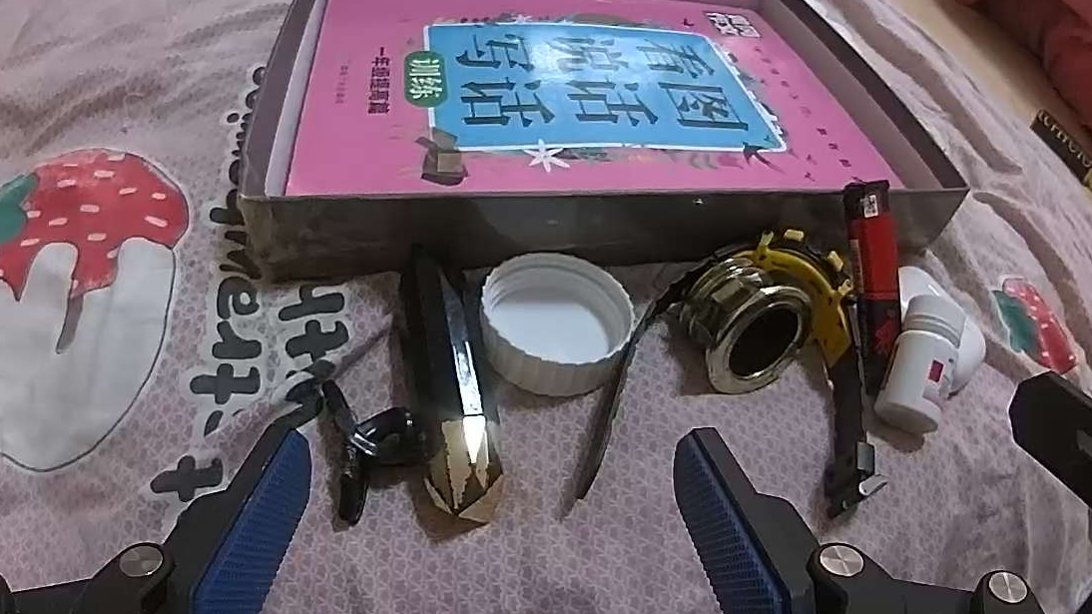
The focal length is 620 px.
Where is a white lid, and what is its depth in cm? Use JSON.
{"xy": [557, 322], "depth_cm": 20.3}
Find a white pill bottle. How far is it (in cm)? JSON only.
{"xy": [922, 372], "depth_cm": 17.6}
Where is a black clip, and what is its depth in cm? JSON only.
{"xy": [373, 442], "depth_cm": 16.9}
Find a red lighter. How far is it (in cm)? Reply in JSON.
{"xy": [872, 258], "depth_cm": 19.7}
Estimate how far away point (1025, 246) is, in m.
0.266
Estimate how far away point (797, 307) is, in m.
0.187
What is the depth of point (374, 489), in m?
0.167
